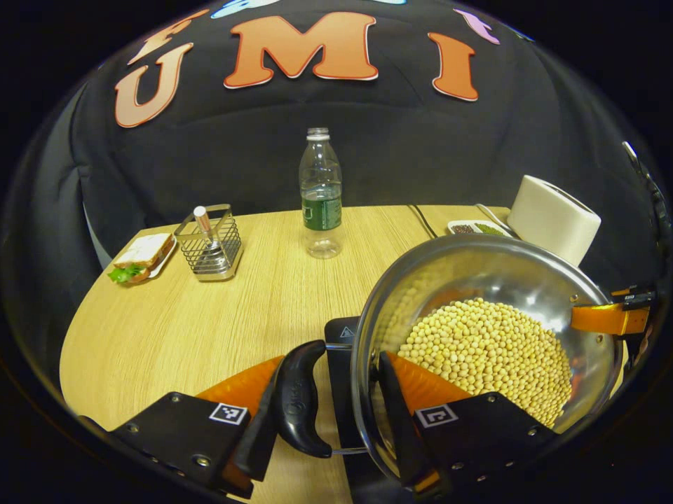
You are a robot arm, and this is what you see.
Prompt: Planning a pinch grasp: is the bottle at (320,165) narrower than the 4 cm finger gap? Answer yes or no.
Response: no

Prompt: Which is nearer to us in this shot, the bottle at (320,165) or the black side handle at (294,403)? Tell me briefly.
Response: Going with the black side handle.

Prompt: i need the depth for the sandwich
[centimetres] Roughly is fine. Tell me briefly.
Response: 33 cm, roughly.

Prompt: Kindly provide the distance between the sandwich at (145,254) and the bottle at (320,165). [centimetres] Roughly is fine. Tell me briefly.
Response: My estimate is 38 cm.

